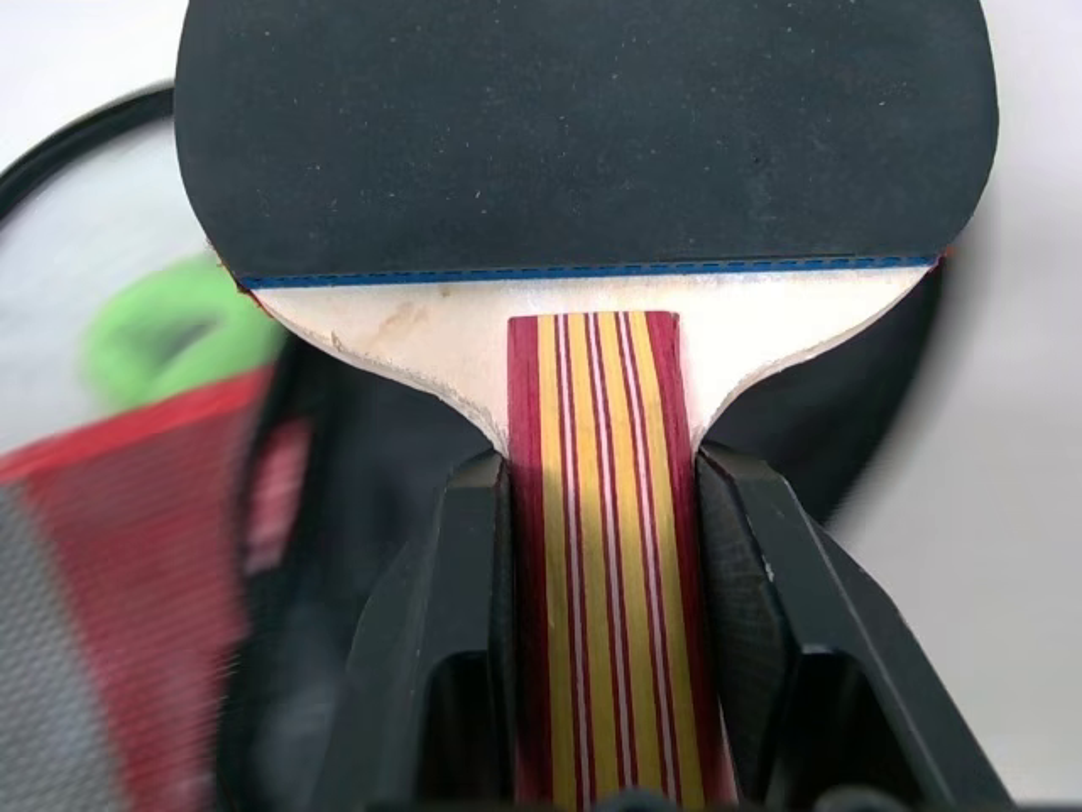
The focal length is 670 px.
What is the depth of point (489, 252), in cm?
10.5
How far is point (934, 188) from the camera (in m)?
0.105
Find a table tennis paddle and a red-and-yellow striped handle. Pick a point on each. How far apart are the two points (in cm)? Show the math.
Table tennis paddle: pixel (584, 137), depth: about 10.5 cm
Red-and-yellow striped handle: pixel (601, 560), depth: about 8.0 cm
Difference across the image: about 6.1 cm
Depth difference = 10.5 - 8.0 = 2.5 cm
Straight-line distance = sqrt(difference across the image^2 + depth difference^2) = sqrt(6.1^2 + 2.5^2) = 6.6 cm
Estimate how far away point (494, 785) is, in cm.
6.3
